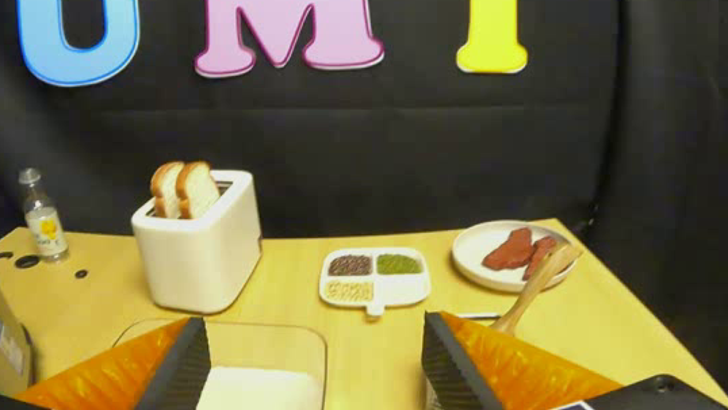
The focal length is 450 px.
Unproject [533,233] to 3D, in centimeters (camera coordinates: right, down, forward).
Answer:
(30.6, 6.7, 74.4)

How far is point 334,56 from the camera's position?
0.787 m

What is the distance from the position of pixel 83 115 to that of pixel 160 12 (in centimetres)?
29.4

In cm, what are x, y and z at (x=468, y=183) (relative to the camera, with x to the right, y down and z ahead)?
(23.6, -4.9, 95.5)

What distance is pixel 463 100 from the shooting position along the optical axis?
874 mm

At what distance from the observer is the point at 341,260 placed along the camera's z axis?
719 mm

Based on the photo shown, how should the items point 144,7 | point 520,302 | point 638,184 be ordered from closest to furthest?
point 520,302 → point 144,7 → point 638,184

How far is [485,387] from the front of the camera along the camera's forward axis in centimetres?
10.2

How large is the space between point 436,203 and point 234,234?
19.55 inches

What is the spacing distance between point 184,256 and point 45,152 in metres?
0.543

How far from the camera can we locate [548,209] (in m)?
1.034

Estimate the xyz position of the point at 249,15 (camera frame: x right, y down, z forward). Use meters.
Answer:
(-0.211, -0.400, 0.721)

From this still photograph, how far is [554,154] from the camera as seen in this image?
3.195 ft

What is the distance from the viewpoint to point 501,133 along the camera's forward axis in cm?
92.2

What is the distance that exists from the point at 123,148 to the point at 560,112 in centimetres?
98.0

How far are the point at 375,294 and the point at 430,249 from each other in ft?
0.585

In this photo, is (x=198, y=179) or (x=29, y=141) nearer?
(x=198, y=179)

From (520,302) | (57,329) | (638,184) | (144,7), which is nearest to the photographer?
(520,302)

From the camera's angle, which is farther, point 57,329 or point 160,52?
point 160,52

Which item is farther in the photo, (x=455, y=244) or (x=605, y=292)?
(x=455, y=244)

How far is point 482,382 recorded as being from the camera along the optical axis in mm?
105

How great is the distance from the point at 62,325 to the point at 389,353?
1.529ft

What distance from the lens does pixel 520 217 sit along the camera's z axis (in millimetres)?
1024
